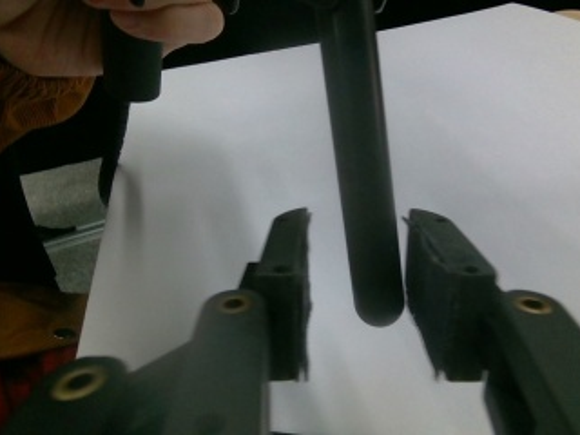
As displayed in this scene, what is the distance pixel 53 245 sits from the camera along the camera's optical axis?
49.25 inches

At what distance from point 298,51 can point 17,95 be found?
33.3 centimetres

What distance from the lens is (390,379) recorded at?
158mm

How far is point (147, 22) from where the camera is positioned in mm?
151

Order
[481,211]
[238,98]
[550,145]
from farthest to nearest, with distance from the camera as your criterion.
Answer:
[238,98]
[550,145]
[481,211]

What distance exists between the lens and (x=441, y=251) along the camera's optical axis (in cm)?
7.9

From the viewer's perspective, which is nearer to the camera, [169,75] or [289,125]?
[289,125]

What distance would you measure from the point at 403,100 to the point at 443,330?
0.297 m

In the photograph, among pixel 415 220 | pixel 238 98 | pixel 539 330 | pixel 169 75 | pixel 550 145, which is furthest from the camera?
pixel 169 75

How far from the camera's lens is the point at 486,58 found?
1.238ft

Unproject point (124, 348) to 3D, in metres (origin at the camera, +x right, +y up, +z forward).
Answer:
(-0.077, -0.062, 0.192)

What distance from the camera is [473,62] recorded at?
0.374 m

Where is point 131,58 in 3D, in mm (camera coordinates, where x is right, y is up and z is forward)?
(-64, 65, 166)

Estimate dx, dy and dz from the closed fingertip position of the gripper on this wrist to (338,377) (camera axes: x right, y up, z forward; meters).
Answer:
(0.002, -0.060, 0.051)

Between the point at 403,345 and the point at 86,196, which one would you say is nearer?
the point at 403,345

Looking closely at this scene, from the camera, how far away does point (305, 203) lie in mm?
251

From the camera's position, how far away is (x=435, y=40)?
433 millimetres

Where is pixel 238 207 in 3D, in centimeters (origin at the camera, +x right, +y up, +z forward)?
(-3.3, 0.6, 25.9)

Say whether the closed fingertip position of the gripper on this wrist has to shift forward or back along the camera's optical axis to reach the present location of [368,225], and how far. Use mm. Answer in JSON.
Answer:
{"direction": "back", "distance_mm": 27}

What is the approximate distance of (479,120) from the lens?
29.3 cm

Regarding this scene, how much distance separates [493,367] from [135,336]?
0.173 metres

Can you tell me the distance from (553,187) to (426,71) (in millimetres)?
195

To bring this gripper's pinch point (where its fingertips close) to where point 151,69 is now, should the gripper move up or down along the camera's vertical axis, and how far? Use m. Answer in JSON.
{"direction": "up", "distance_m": 0.069}

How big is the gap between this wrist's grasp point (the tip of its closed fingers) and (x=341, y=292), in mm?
89

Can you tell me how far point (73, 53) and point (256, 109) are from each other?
199mm

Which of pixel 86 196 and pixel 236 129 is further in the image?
pixel 86 196

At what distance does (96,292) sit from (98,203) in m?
1.268
